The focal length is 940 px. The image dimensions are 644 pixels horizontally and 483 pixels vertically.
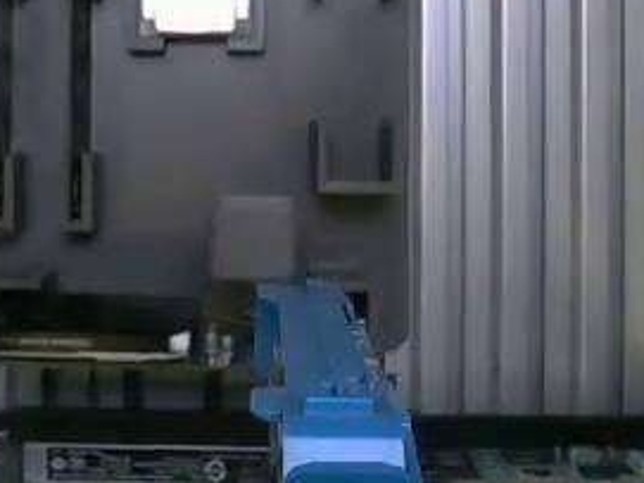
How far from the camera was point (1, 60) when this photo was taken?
1.387 ft

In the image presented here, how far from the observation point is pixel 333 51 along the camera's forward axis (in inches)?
17.43

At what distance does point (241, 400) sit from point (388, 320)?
0.081 m

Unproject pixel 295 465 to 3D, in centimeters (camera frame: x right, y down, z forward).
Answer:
(-0.4, 3.0, 13.1)

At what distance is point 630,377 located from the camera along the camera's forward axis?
1.564 ft

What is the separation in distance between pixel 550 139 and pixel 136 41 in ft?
0.674

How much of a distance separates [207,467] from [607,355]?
0.660 feet

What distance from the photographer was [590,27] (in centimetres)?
45.9

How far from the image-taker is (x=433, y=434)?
45.6 cm

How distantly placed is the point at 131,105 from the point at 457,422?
215 millimetres

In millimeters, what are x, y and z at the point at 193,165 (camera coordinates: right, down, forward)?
(-61, -37, 443)

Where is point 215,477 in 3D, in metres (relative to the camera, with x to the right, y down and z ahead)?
(-0.050, 0.109, 0.448)

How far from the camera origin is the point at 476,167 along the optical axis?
1.509 feet

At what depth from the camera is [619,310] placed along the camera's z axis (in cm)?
47.5

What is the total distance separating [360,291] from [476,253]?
71mm

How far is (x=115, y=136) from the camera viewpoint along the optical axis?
438 mm

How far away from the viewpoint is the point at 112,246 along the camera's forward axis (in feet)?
1.445

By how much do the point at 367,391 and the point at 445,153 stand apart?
0.319 metres
